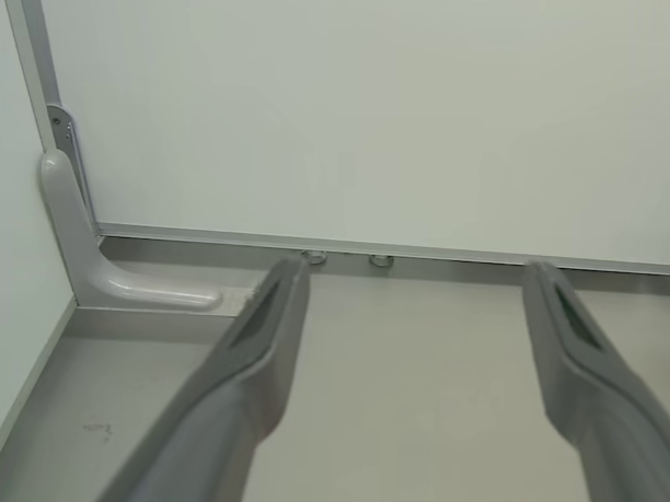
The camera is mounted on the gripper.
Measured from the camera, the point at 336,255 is 83.0 centimeters away.
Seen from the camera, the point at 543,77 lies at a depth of 58.0 centimeters.
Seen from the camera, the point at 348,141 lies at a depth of 63.4 centimeters.
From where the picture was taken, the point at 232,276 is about 77.2 centimeters away.
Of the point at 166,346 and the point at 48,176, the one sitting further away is the point at 166,346.
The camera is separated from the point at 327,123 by 61.8 centimeters.
